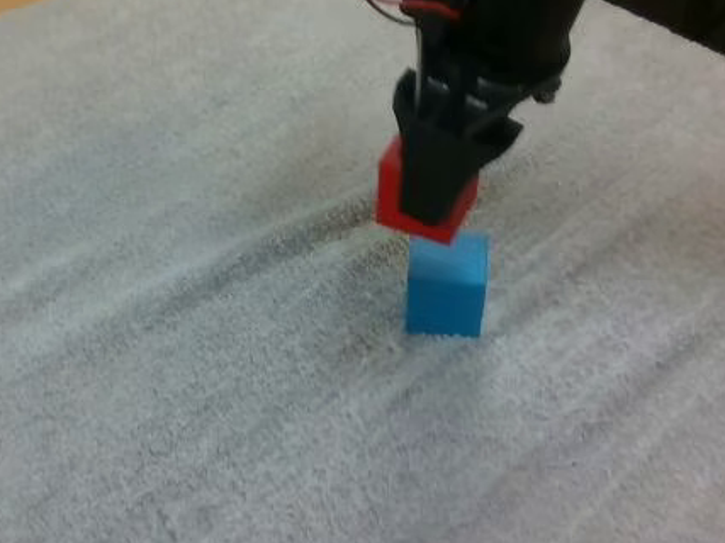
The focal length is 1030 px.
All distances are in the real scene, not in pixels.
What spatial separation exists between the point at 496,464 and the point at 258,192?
23.6cm

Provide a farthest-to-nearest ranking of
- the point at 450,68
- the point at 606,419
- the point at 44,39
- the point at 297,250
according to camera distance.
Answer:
the point at 44,39, the point at 297,250, the point at 606,419, the point at 450,68

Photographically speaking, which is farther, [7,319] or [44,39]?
[44,39]

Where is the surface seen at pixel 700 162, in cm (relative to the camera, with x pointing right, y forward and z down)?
(19.9, 62.2, -6.5)

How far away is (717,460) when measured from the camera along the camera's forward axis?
45.9 cm

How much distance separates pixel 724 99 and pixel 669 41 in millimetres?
75

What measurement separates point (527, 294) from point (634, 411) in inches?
3.53

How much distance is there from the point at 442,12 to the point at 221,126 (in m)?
0.303

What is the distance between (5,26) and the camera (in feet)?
2.471

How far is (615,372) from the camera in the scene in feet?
1.637

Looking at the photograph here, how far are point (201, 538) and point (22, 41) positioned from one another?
0.442 m

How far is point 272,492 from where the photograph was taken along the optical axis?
45.1cm

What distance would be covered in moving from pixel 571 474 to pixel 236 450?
5.90 inches

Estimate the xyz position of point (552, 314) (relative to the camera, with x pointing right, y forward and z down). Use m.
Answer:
(0.097, 0.530, 0.022)

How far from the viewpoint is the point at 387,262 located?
56.5 cm

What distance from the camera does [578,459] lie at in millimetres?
461

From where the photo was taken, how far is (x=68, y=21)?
0.752m

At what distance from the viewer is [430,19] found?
0.387 metres

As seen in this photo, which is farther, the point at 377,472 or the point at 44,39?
the point at 44,39

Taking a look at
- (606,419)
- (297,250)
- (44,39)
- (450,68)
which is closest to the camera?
(450,68)

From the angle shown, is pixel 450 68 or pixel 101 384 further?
pixel 101 384

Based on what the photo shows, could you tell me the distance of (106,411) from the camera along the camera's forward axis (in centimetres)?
48.9

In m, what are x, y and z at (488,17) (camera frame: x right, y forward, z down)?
(0.045, 0.378, -0.091)
